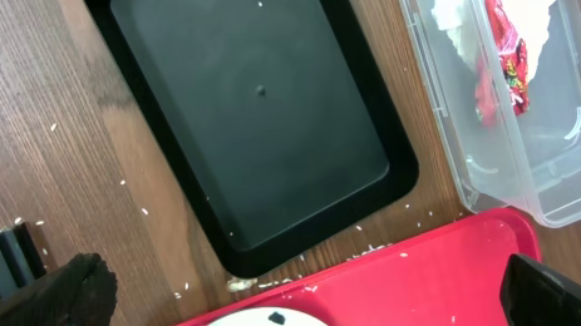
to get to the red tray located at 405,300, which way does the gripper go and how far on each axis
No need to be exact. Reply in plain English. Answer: It's 10 centimetres to the right, 25 centimetres down and 22 centimetres forward.
